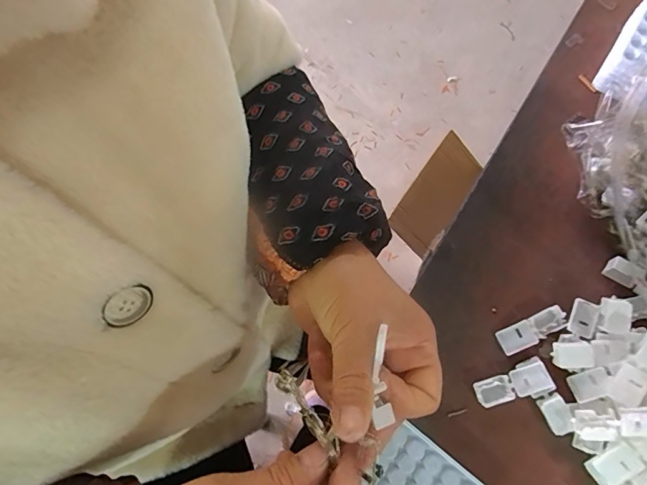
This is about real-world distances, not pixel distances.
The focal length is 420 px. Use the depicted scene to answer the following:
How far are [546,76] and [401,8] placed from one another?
1094mm

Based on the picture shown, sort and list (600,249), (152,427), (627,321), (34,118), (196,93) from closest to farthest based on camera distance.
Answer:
(34,118) → (196,93) → (152,427) → (627,321) → (600,249)

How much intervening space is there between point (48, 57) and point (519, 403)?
1.156 feet

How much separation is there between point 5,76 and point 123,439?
0.594ft

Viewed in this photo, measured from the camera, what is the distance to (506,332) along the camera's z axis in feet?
1.076

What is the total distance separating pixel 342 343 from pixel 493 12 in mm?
1440

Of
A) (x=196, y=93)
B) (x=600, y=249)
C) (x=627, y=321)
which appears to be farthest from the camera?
(x=600, y=249)

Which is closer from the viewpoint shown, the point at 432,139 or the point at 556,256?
the point at 556,256

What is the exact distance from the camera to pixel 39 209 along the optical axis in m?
0.169

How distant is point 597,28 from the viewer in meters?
0.407

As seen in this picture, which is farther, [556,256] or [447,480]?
[556,256]

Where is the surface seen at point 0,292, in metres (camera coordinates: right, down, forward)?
(-0.124, 0.019, 0.172)

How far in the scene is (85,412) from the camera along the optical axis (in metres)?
0.206

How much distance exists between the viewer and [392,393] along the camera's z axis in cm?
22.6

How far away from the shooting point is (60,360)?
0.196 metres

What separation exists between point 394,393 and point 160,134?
0.179 metres

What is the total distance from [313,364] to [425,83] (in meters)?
1.181

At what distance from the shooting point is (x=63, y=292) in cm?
18.7

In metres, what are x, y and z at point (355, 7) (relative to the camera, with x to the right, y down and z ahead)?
(0.106, -0.759, 1.353)

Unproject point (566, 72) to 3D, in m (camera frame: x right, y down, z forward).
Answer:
(0.241, -0.169, 0.399)

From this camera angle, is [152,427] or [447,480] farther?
[447,480]

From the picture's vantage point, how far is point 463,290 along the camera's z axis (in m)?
0.343

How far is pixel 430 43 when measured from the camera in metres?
1.284
